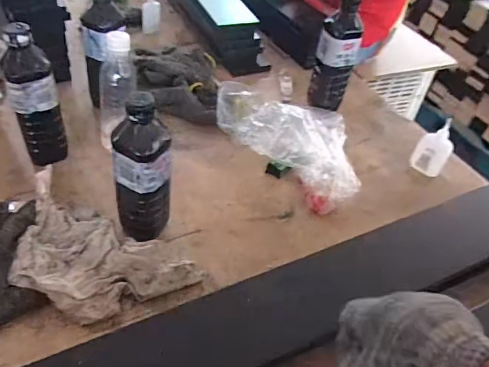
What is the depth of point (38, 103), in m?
0.585
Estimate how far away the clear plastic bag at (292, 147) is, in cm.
72.2
